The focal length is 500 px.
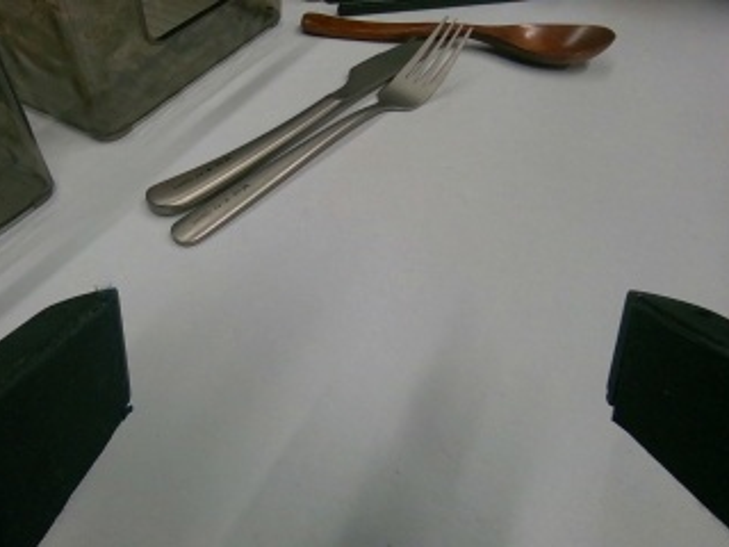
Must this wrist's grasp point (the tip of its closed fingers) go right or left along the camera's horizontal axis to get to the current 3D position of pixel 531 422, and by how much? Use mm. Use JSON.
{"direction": "right", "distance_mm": 53}

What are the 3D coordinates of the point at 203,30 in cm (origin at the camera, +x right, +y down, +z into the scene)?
(-7.9, -12.0, 23.7)

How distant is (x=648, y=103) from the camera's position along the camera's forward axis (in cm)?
29.0

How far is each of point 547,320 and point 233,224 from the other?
12.6 cm

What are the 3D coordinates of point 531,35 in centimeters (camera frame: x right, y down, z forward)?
(9.7, -13.9, 29.6)

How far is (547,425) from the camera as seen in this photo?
0.163 meters

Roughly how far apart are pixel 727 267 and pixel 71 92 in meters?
0.285

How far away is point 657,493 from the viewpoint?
0.509ft

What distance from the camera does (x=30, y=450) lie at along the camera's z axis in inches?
2.35

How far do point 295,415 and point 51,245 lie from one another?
0.374ft

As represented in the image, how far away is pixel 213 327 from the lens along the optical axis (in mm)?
167

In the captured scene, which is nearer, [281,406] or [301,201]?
[281,406]

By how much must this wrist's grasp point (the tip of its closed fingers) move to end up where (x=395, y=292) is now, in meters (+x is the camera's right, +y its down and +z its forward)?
(0.011, 0.000, 0.072)

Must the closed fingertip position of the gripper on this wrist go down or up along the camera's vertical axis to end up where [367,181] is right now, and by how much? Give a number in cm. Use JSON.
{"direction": "up", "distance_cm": 4.9}

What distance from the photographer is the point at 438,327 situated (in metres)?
0.180

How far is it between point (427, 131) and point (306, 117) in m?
0.060

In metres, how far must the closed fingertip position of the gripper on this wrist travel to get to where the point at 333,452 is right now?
0.058

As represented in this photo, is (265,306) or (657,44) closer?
(265,306)

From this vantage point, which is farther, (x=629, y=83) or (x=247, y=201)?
(x=629, y=83)

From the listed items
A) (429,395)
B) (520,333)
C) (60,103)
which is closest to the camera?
(429,395)

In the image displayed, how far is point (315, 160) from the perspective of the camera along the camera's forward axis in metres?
0.226

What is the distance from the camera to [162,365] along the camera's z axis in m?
0.155

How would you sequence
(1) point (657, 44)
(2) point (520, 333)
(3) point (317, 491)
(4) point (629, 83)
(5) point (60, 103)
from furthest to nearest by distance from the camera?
(1) point (657, 44) → (4) point (629, 83) → (5) point (60, 103) → (2) point (520, 333) → (3) point (317, 491)

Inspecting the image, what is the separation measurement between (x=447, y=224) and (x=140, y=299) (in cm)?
12.5

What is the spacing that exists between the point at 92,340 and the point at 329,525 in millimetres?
92

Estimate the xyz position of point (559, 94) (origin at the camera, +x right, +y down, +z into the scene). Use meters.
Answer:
(0.108, -0.100, 0.285)

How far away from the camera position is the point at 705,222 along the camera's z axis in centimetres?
23.4
